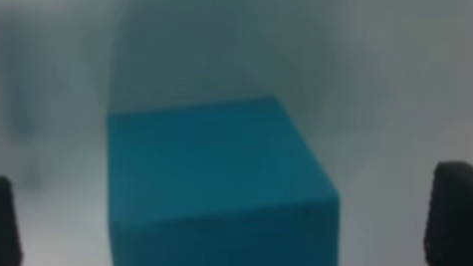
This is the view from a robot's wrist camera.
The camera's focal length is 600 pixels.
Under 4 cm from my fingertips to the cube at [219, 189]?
Yes

